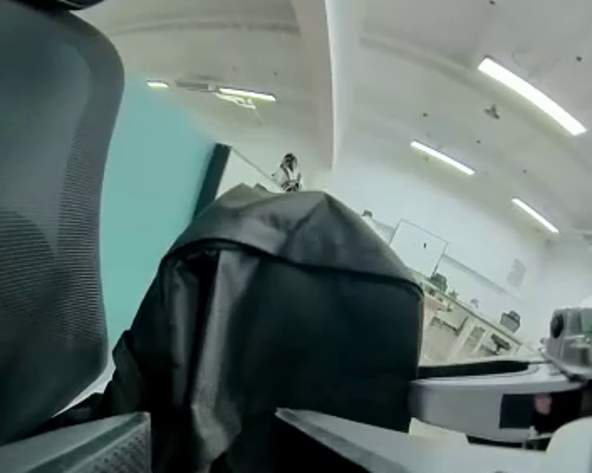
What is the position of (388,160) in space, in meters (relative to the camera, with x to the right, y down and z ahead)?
(1.914, -1.572, 5.457)

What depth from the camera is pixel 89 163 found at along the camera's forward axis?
0.783ft

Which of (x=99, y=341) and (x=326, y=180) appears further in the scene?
(x=326, y=180)

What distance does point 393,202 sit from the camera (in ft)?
18.338

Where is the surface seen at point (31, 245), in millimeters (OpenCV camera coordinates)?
(-253, -5, 162)

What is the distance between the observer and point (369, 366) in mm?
166

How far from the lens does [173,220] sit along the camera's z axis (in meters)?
0.683

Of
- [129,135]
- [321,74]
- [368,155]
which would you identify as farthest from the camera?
[368,155]

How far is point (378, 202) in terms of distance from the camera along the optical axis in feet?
18.422

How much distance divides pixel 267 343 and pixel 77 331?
0.807 feet

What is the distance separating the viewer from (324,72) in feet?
7.365

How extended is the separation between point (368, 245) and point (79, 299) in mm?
305

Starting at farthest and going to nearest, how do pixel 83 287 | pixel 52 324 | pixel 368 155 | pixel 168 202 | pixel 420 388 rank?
1. pixel 368 155
2. pixel 168 202
3. pixel 83 287
4. pixel 52 324
5. pixel 420 388

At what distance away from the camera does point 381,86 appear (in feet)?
12.878

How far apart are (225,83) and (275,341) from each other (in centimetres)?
577.5

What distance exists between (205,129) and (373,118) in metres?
4.863

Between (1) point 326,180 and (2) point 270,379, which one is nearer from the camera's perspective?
(2) point 270,379

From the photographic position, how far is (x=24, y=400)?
12.9 cm

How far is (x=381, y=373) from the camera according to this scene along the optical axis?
0.166 metres

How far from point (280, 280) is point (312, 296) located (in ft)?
0.080

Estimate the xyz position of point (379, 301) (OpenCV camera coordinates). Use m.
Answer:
(0.060, 0.043, 0.179)

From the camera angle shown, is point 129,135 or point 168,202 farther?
point 168,202

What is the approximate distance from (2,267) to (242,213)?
8.97 inches
